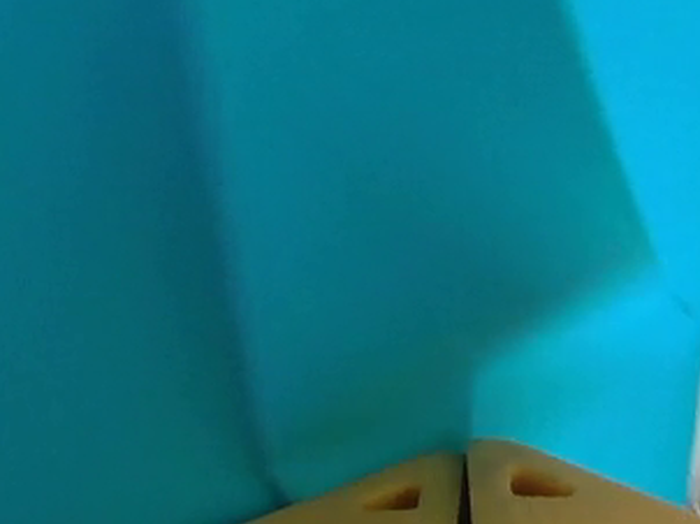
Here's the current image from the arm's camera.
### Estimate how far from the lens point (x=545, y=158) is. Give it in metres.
Depth: 0.087 metres.

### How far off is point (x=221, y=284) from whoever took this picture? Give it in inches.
Somewhere near 2.9 inches.

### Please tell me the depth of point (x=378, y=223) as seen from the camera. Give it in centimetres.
About 7.9 centimetres from the camera.

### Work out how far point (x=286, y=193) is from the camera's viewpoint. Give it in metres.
That's 0.073 metres.

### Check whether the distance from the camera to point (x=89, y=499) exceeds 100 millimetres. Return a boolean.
false

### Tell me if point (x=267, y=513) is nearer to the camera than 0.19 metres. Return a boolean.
true

